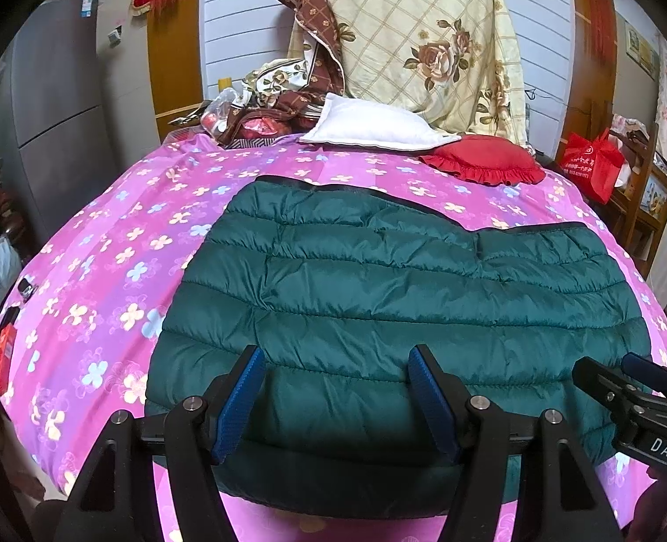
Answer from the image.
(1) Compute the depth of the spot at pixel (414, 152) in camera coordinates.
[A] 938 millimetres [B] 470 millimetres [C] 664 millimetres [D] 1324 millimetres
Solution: [C]
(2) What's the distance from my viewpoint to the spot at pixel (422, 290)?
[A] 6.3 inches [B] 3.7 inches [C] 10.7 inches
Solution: [A]
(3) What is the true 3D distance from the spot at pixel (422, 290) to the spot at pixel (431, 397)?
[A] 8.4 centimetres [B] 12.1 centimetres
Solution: [A]
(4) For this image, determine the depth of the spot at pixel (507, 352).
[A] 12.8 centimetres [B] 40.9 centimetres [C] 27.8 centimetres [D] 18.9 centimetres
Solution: [A]
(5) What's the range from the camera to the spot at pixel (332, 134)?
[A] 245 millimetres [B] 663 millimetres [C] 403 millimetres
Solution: [B]
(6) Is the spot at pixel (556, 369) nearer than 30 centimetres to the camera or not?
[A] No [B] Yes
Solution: [B]
